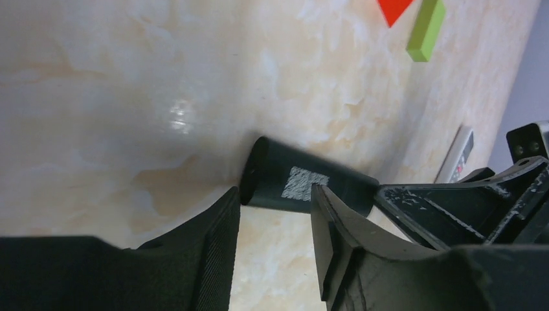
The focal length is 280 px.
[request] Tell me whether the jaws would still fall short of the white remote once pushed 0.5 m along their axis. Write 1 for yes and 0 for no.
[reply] 0
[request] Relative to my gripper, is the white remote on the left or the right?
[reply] right
